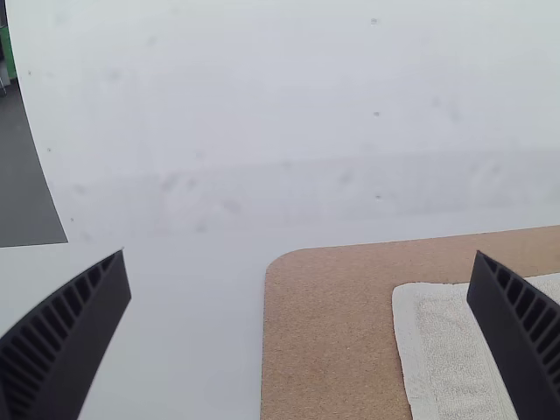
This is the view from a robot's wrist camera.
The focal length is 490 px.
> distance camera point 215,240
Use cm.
Around 48.5 centimeters.
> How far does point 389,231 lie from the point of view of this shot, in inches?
Around 18.7 inches.
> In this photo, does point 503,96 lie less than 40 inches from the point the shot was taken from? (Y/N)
Y.
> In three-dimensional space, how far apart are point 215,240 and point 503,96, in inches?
Around 20.0 inches.
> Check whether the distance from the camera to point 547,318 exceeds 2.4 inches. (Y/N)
Y.
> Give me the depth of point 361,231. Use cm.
Around 47.9 centimeters.
